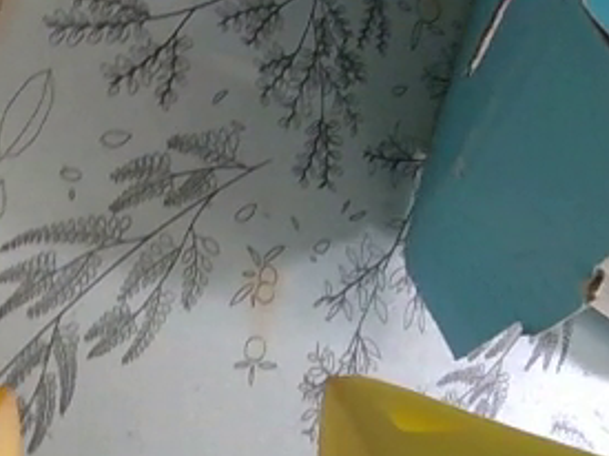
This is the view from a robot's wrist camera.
true distance the spot at <304, 147> to the spot at <198, 293> (cm): 4.6
the spot at <122, 69> camera range (cm): 18.2
front-most of the spot at <304, 147>, the spot at <25, 379>: spot at <25, 379>
nearest pick (the spot at <357, 271>, the spot at <105, 260>): spot at <105, 260>
the spot at <224, 452> depth (cm): 19.5
the spot at <198, 293> z distance from camera (cm): 19.2
